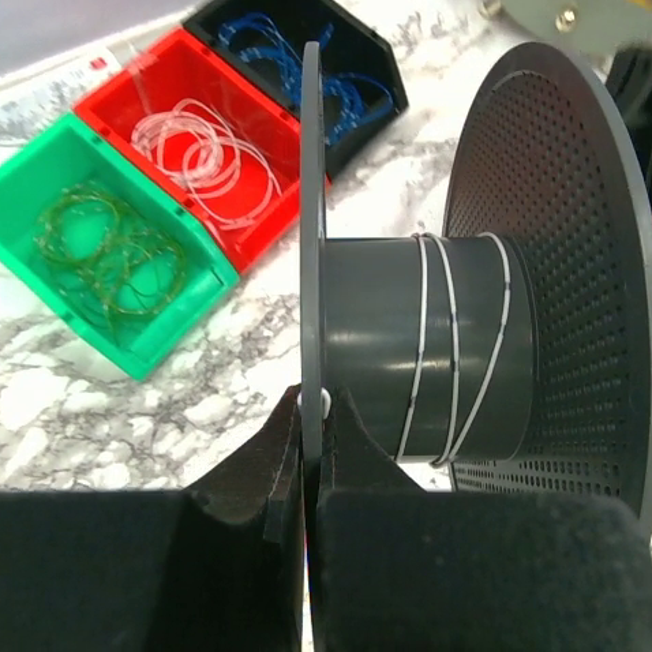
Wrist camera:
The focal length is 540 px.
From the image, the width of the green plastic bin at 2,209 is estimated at 11.8 cm.
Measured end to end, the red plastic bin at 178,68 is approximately 18.3 cm.
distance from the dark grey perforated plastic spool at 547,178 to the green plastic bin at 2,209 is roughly 42.4 cm
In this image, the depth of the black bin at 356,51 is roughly 50.0 cm.
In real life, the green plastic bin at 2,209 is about 18.3 cm long.
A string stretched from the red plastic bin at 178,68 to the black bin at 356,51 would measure 16.5 cm.
